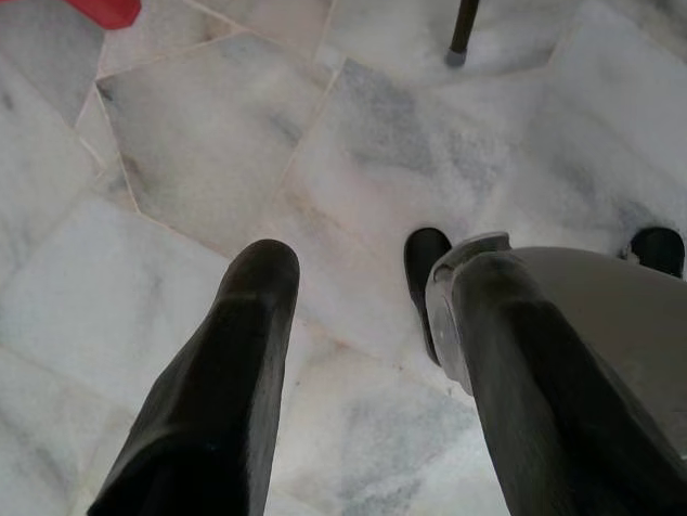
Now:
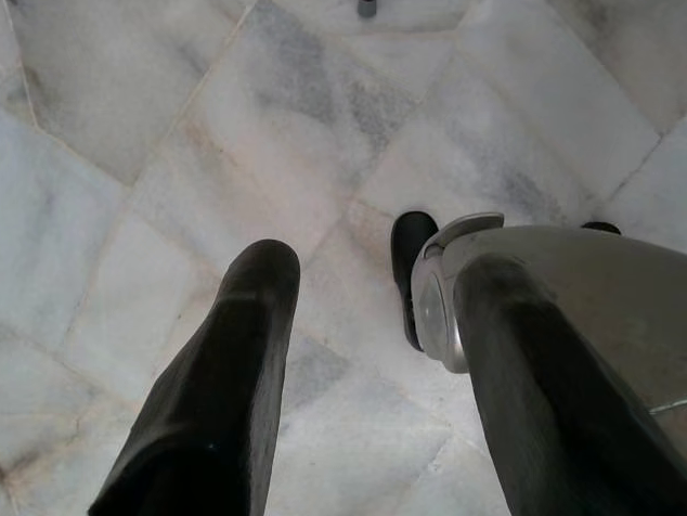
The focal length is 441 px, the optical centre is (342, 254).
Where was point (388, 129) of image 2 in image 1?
[490, 173]
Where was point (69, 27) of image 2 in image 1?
[162, 114]
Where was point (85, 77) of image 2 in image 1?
[181, 159]
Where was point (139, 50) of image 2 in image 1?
[231, 126]
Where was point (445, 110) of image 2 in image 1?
[546, 146]
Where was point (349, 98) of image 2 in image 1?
[447, 146]
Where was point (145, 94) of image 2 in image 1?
[242, 168]
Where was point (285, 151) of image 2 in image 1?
[388, 207]
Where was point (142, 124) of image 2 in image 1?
[242, 197]
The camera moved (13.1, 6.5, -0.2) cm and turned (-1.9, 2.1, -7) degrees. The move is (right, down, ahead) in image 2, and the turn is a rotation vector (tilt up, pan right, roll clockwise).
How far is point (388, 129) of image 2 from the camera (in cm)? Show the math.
Same point in image 1: (490, 173)
Lens distortion: small
Without the rotation = (490, 173) rotated by (1.9, -2.1, 7) degrees = (483, 176)
Shift in x = 483 - 388 = 95 px
Pixels from centre = 483 - 342 = 141 px
Depth = (focal length × move right - pixels from centre × move ahead) / shift = (441 × 13.1 - 141 × (-0.2)) / 95 = (5777.1 - (-28.2)) / 95 = 5805.3 / 95 = 61.1 cm
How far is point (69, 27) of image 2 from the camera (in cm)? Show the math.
Same point in image 1: (162, 114)
Lens distortion: small
Without the rotation = (162, 114) rotated by (1.9, -2.1, 7) degrees = (161, 73)
Shift in x = 161 - 69 = 92 px
Pixels from centre = 161 - 342 = -181 px
Depth = (focal length × move right - pixels from centre × move ahead) / shift = (441 × 13.1 - (-181) × (-0.2)) / 92 = (5777.1 - 36.2) / 92 = 5740.9 / 92 = 62.4 cm
